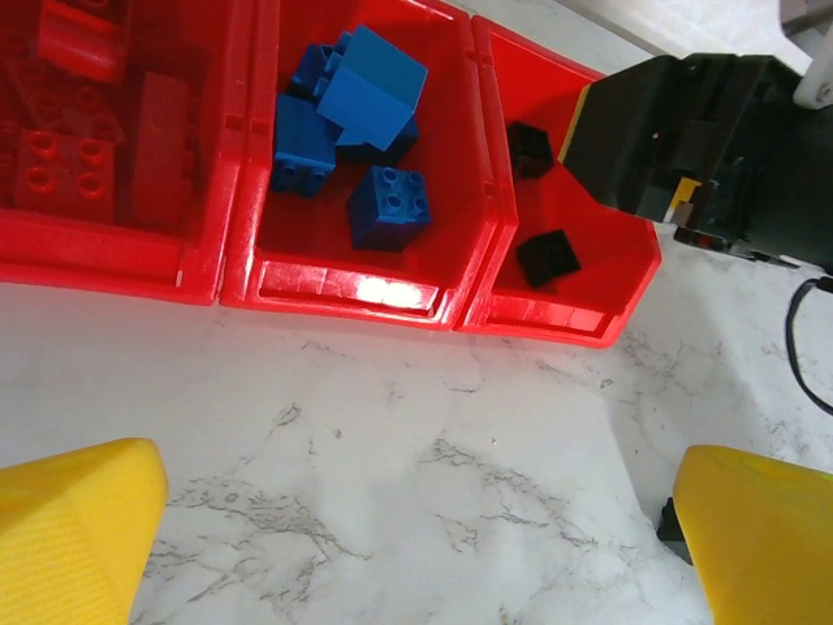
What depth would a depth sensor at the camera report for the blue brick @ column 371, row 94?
22.8 centimetres
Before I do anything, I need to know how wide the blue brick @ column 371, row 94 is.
4.2 centimetres
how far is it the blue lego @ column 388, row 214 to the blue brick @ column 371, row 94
6.1 centimetres
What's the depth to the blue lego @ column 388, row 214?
26.6 centimetres
